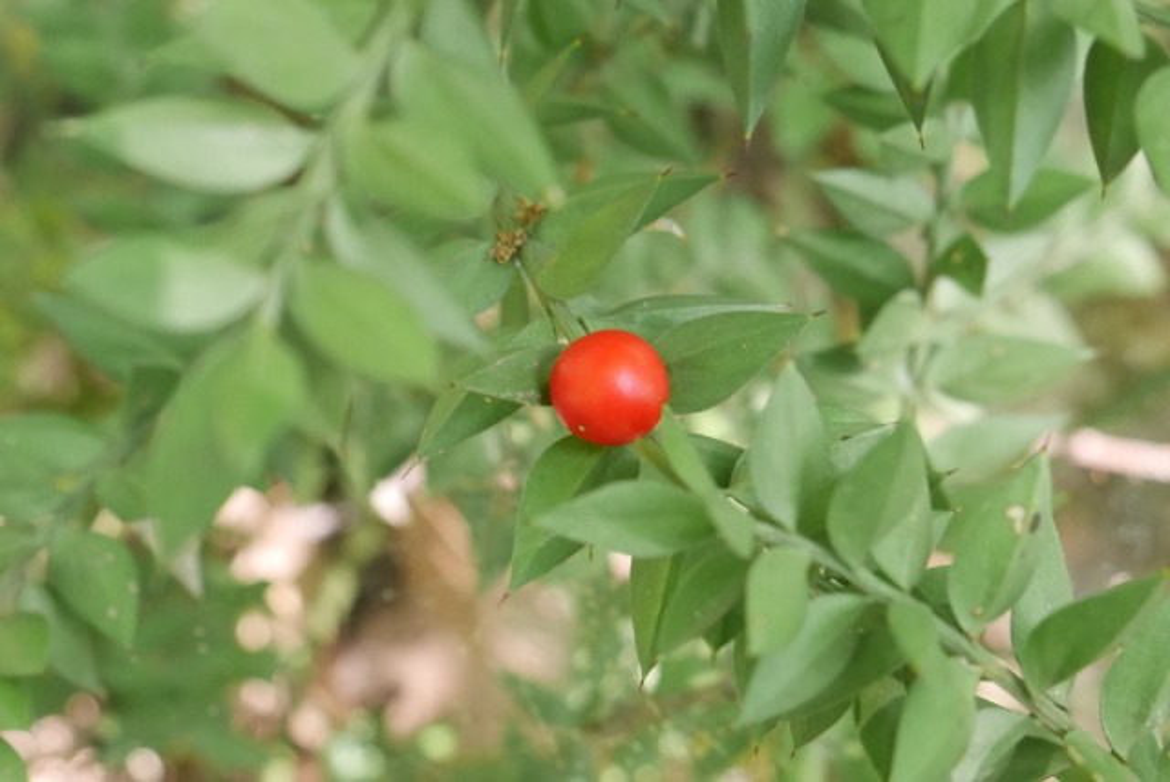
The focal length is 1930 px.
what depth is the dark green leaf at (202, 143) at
16.5cm
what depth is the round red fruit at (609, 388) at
19.5cm
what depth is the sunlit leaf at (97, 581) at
23.7cm
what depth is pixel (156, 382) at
25.8cm
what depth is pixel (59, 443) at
24.8cm
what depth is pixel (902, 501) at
19.2cm
